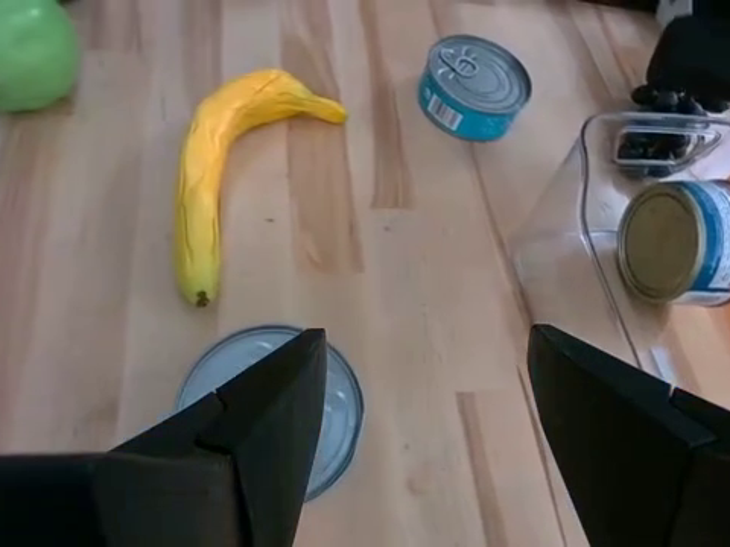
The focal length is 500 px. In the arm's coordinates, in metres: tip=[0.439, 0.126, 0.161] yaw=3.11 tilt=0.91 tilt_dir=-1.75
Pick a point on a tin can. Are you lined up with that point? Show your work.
Tin can: pixel (339, 414)
Where the gripper would land if lowered straight down: (352, 473)
Error right in the picture ≈ -0.010 m
Error up in the picture ≈ 0.022 m
Picture right, in the arm's axes = (cos(yaw), sin(yaw)) = (cos(3.11), sin(3.11)) = (-1.000, 0.032)
Picture up, in the arm's axes = (-sin(yaw), cos(yaw)) = (-0.032, -1.000)
Move = error right · picture right + error up · picture up = -0.010 · (-1.000, 0.032) + 0.022 · (-0.032, -1.000) = (0.009, -0.022) m
Target = tip + move = (0.439, 0.126) + (0.009, -0.022) = (0.448, 0.104) m
Distance to move = √(0.009² + (-0.022)²) = 0.024 m
Lined up (within 0.02 m)? 0.024 ≥ 0.02, so no
